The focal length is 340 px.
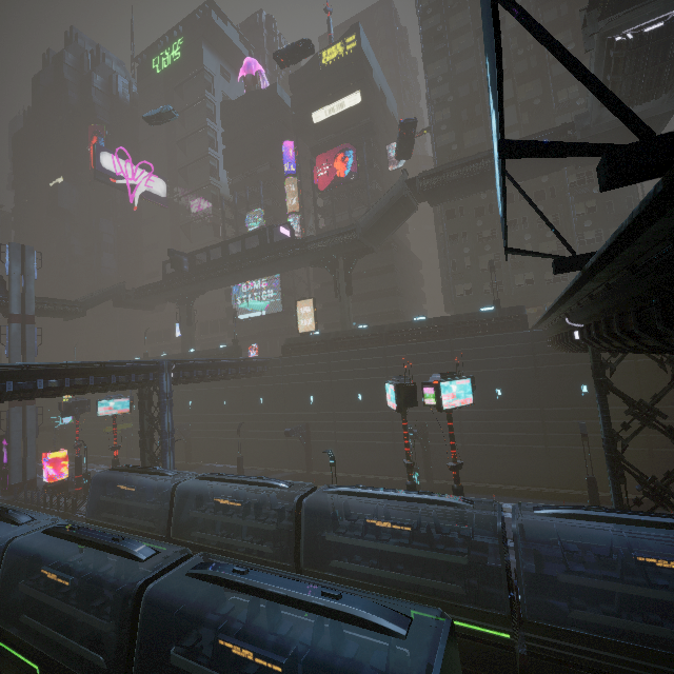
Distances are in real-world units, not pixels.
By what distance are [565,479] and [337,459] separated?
1898 centimetres

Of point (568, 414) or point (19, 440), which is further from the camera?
point (19, 440)

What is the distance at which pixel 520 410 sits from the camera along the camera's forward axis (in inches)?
1035

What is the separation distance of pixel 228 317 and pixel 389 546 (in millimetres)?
48116

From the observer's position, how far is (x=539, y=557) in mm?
11906

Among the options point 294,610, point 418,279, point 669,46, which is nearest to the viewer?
point 294,610

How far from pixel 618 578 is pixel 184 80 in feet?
306

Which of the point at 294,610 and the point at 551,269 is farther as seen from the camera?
the point at 551,269

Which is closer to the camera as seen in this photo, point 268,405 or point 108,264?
point 268,405

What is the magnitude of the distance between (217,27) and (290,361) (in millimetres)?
74639

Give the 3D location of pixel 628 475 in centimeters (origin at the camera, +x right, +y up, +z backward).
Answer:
(2018, -960, -2336)

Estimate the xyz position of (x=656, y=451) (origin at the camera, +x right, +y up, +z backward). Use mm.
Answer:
(21414, -7655, -22578)

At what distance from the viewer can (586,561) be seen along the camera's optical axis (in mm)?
11352

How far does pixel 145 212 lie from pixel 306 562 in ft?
264

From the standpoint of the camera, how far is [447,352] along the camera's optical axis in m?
29.0

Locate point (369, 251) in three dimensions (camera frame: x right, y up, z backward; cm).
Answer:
(349, 932, -3659)

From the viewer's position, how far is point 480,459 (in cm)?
2766

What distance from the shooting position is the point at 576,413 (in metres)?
24.7

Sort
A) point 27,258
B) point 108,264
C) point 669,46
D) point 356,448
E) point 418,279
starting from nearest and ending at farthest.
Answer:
point 669,46
point 356,448
point 27,258
point 418,279
point 108,264

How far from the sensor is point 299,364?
35844 mm

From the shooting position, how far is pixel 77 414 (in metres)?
33.4

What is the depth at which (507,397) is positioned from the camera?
88.4 feet

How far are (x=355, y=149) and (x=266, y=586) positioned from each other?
154ft
